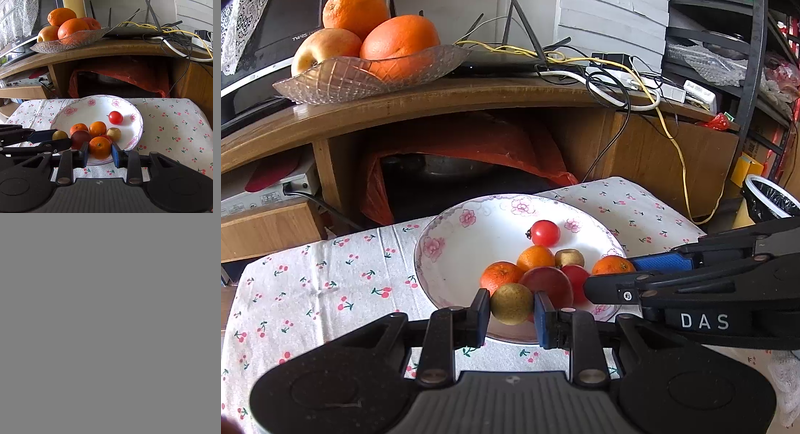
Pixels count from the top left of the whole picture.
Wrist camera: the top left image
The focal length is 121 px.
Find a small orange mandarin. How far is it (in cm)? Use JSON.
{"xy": [100, 147], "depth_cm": 13.1}
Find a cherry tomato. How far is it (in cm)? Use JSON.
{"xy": [116, 117], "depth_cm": 23.8}
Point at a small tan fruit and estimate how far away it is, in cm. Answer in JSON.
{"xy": [113, 134], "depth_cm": 20.9}
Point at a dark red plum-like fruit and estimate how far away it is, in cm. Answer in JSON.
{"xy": [81, 138], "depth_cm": 17.6}
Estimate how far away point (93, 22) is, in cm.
27.6
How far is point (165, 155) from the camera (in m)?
0.186
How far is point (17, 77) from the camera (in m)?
0.455
